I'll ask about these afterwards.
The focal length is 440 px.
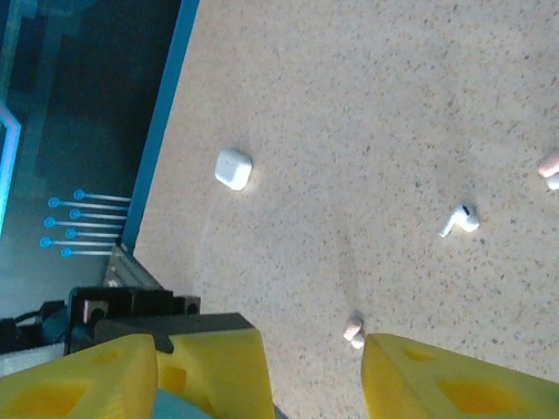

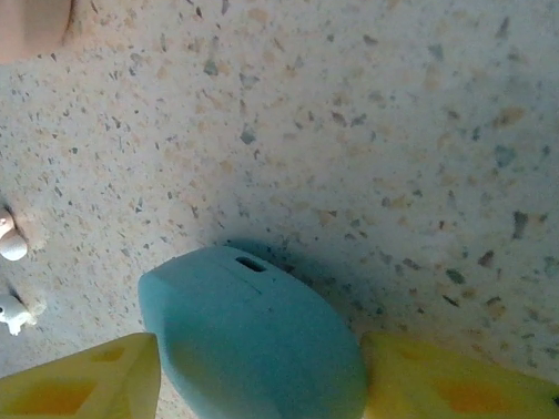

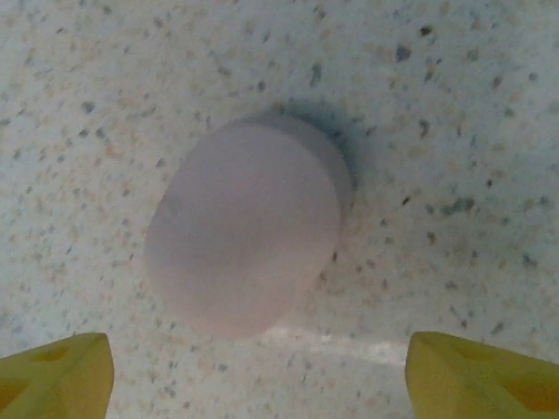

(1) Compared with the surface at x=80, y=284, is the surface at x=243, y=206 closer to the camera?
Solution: Yes.
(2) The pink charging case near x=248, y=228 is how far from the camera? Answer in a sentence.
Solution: The depth of the pink charging case near x=248, y=228 is 0.097 m.
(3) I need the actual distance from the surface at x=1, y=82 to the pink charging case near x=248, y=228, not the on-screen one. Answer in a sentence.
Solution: The distance separating the surface at x=1, y=82 and the pink charging case near x=248, y=228 is roughly 0.106 m.
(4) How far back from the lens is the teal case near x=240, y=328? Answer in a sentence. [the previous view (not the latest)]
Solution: In camera coordinates, the teal case near x=240, y=328 has a depth of 0.080 m.
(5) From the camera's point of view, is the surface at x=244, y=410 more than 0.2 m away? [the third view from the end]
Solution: No.
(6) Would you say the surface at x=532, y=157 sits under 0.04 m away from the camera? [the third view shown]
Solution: No.
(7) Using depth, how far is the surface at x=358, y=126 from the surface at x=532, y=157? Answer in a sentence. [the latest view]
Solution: Taking depth into account, the surface at x=358, y=126 and the surface at x=532, y=157 are 0.039 m apart.
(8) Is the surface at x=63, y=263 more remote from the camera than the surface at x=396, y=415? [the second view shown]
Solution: Yes.
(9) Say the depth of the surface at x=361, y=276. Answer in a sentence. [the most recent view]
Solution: From the lens, the surface at x=361, y=276 is about 0.121 m away.
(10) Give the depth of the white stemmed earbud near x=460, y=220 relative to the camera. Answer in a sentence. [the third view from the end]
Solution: The image puts the white stemmed earbud near x=460, y=220 at a depth of 0.349 m.
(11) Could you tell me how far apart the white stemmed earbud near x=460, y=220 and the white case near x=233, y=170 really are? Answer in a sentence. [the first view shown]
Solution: Measured point to point, the white stemmed earbud near x=460, y=220 and the white case near x=233, y=170 are 0.281 m apart.
